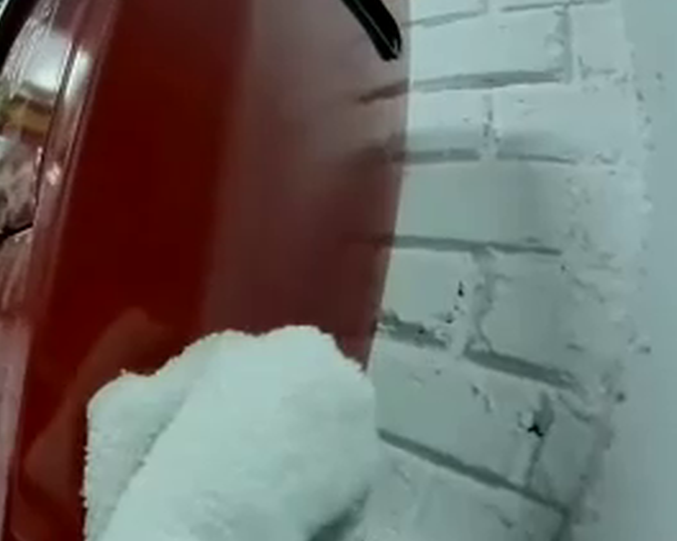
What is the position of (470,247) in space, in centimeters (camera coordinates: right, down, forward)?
(8.6, -1.7, 27.7)

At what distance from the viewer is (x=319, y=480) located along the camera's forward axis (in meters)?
0.083

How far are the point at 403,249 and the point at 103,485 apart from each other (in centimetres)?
25.5

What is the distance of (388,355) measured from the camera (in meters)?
0.279

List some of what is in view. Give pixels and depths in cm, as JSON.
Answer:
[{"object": "white cloth", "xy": [211, 498], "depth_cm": 7.0}, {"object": "white brick wall", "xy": [496, 344], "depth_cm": 25.0}]

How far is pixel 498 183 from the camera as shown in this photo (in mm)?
281

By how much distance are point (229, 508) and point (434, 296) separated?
0.744 ft

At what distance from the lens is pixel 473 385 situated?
24.7 centimetres

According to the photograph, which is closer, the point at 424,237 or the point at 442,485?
the point at 442,485

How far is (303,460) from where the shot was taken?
8.2 cm

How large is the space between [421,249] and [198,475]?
242 millimetres

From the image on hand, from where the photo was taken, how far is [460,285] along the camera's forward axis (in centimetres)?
27.2

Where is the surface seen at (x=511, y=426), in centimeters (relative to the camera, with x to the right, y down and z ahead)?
(10.6, 8.3, 22.8)

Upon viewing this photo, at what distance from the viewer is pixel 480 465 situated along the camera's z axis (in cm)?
22.6

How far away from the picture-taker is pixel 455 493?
224 millimetres

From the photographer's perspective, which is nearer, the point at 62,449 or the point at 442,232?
the point at 62,449

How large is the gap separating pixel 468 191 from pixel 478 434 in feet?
0.511
